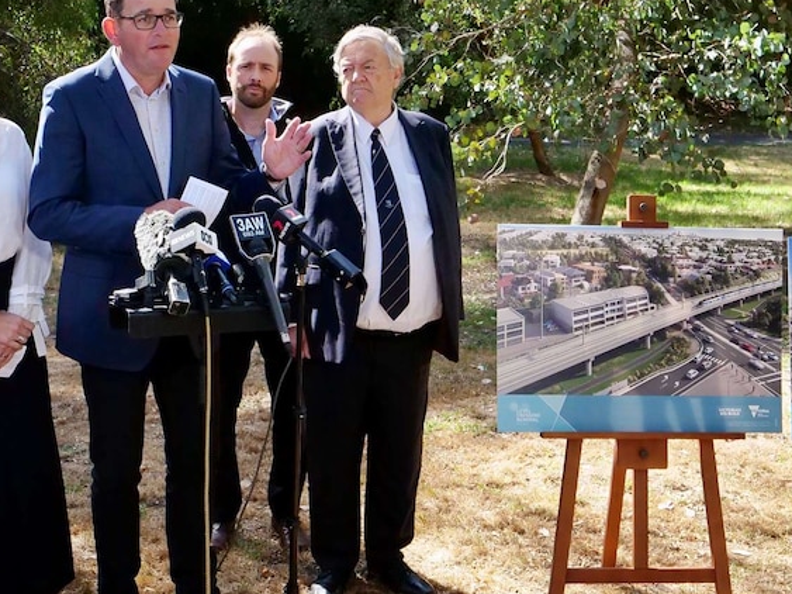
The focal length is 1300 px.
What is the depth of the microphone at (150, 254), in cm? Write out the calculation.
Opposite edges: (168, 210), (170, 312)
Real size across the view ≈ 23.9 cm
Size in the image = sqrt((170 - 168)^2 + (312 - 210)^2) = 102 px
Distance = focal length * real size / size in the image = 1300 * 23.9 / 102 = 304.6 cm
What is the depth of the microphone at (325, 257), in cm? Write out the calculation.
Opposite edges: (259, 197), (361, 292)
Real size across the view ≈ 35.6 cm
Size in the image = sqrt((361 - 259)^2 + (292 - 197)^2) = 139 px
Distance = focal length * real size / size in the image = 1300 * 35.6 / 139 = 332.9 cm
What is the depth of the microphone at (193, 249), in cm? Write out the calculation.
Opposite edges: (186, 207), (205, 286)
Real size across the view ≈ 19.0 cm
Size in the image = sqrt((205 - 186)^2 + (286 - 207)^2) = 81 px
Distance = focal length * real size / size in the image = 1300 * 19.0 / 81 = 304.9 cm
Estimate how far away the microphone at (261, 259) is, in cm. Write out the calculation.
Opposite edges: (244, 214), (287, 346)
Real size across the view ≈ 34.2 cm
Size in the image = sqrt((287 - 244)^2 + (346 - 214)^2) = 139 px
Distance = focal length * real size / size in the image = 1300 * 34.2 / 139 = 319.9 cm
